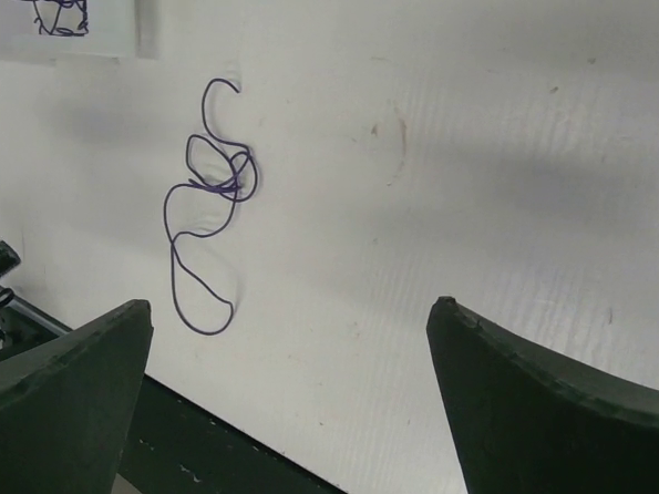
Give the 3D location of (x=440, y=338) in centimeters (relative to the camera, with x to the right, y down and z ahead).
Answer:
(3.1, 2.6, 14.2)

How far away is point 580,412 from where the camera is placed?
74mm

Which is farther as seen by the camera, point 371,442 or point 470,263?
point 371,442

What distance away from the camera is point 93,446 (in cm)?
10.2

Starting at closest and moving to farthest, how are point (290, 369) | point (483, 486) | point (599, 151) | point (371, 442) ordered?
point (483, 486) → point (599, 151) → point (371, 442) → point (290, 369)

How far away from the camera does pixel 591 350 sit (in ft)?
0.748

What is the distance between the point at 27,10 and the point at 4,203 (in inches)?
8.18

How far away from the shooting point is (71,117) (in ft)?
1.291

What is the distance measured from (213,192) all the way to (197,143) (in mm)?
36

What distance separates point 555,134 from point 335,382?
18.8 cm

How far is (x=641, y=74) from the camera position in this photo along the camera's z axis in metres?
0.198

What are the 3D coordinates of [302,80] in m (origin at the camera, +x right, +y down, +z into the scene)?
(-0.017, -0.097, 0.275)

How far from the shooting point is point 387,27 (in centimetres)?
24.5

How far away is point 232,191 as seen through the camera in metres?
0.318

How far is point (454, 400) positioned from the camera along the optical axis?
12.9cm

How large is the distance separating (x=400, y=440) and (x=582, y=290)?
13.7 cm

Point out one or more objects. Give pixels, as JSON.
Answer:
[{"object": "small purple wire scribble", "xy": [51, 2]}]

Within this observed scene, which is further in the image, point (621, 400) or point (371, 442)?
point (371, 442)
